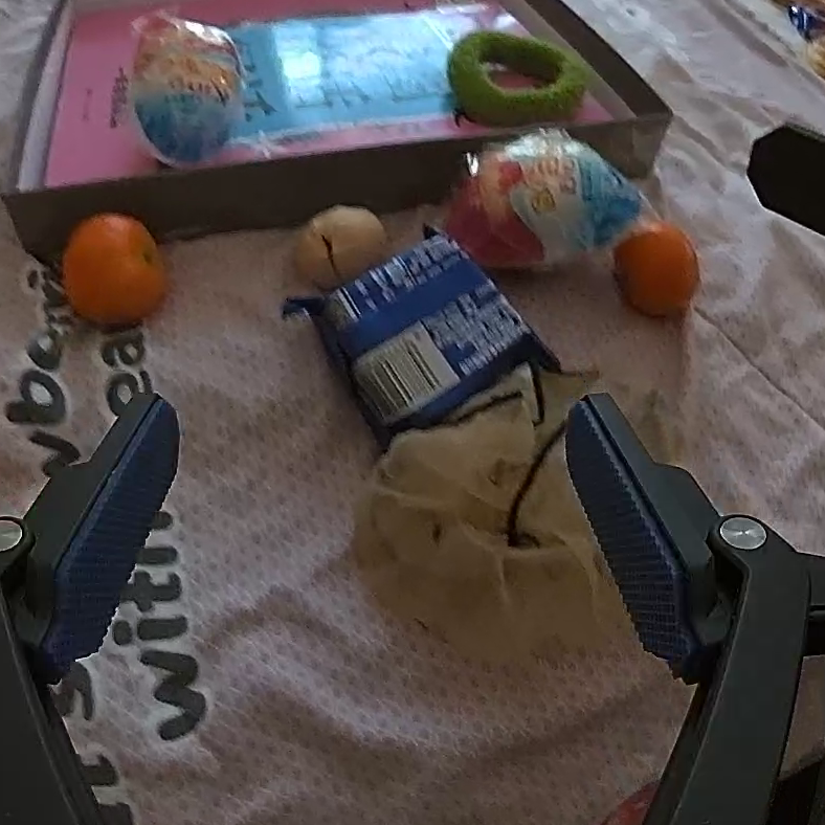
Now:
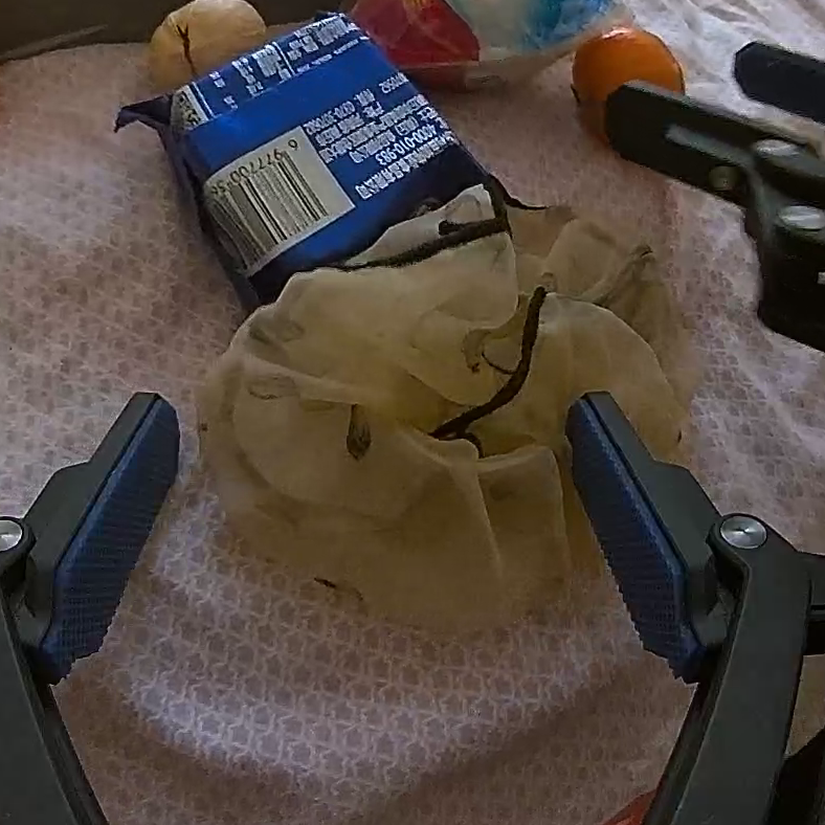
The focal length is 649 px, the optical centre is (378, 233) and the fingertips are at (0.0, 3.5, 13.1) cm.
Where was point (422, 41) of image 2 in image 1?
[501, 245]
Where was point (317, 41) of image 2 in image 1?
[431, 257]
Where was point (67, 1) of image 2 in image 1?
[220, 198]
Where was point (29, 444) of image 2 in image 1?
[226, 539]
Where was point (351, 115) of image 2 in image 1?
[455, 313]
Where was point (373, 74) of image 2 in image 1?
[470, 283]
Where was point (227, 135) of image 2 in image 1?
[371, 329]
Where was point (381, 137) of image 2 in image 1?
[476, 329]
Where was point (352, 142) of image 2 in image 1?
[456, 333]
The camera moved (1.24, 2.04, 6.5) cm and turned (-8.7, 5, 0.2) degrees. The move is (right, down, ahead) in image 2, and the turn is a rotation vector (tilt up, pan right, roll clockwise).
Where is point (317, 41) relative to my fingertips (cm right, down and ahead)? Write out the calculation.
In image 1: (431, 257)
Lens distortion: small
Without the rotation = (431, 257) rotated by (8.7, -5, -0.2) degrees = (374, 158)
Parallax in y = 158 − 41 = 117 px
Pixels from centre = 158 − 233 = -75 px
Depth = (focal length × move down − pixels from centre × move ahead) / parallax = (649 × 2.04 − (-75) × 6.5) / 117 = (1323.96 − (-487.5)) / 117 = 1811.46 / 117 = 15.5 cm
Right of the camera = (x − centre x) × depth / focal length = (317 − 378) × 15.5 / 649 = -1.5 cm
Down from the camera = (y − centre y) × depth / focal length = (41 − 233) × 15.5 / 649 = -4.6 cm
From the fingertips = (right, down, depth) − fingertips = (-1.5, -4.6, 15.5) − (0.0, 3.5, 13.1) = (-1.5, -8.1, 2.4) cm
Is that point where the fingertips would close? no
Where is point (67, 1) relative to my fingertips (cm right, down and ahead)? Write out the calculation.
In image 1: (220, 198)
Lens distortion: too large to triangulate
Estimated depth ≈ 17.0 cm
Right of the camera ≈ -9.4 cm
Down from the camera ≈ -7.0 cm
From the fingertips = (right, down, depth) − fingertips = (-9.4, -7.0, 17.0) − (0.0, 3.5, 13.1) = (-9.4, -10.5, 3.9) cm
Is that point where the fingertips would close? no
